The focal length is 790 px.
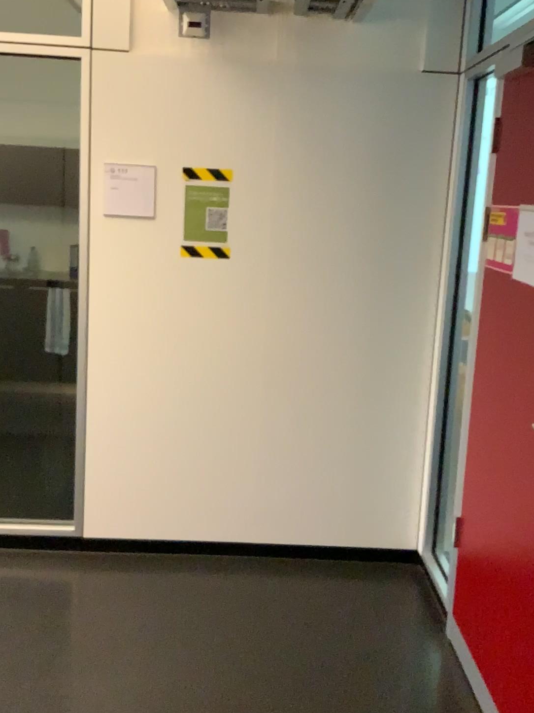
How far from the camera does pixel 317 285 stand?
3358mm

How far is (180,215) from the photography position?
3.28m

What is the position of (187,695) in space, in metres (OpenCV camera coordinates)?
(-0.25, 1.08, 2.59)

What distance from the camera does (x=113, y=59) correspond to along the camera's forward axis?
10.3 feet

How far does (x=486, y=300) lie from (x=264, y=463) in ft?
4.24

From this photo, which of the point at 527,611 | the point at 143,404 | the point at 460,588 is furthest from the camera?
the point at 143,404

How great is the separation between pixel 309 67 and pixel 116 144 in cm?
85

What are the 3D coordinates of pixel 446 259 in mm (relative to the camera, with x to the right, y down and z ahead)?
(754, -407, 3302)

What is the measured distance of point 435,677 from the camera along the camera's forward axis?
273 centimetres

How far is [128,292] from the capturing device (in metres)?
3.34

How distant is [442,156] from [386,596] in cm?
183

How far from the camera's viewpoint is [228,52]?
124 inches

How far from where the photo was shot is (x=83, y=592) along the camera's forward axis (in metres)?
3.20

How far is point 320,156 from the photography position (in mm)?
3247

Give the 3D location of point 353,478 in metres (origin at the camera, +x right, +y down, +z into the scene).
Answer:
(0.39, 0.54, 3.54)

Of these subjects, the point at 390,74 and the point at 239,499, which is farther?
the point at 239,499

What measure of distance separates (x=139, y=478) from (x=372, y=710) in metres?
1.42

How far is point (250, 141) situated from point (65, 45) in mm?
816

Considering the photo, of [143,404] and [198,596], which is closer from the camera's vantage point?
[198,596]

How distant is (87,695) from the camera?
8.39 feet

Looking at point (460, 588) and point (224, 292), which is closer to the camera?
point (460, 588)

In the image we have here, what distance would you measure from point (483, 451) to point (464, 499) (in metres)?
0.28

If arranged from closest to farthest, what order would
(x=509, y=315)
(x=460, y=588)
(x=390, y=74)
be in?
1. (x=509, y=315)
2. (x=460, y=588)
3. (x=390, y=74)
